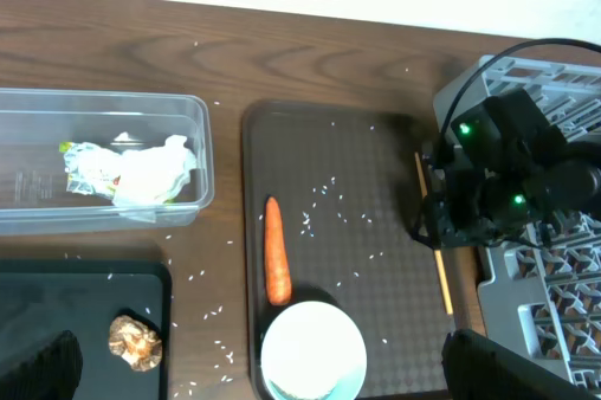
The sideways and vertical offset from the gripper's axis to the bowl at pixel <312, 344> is 5.6 cm right and 26.1 cm down.
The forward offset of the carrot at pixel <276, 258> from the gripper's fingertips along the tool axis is 32.2 cm.
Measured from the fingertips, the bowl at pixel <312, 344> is 37.4 cm away.
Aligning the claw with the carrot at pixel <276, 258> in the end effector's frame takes 1.4 cm right and 18.0 cm down.
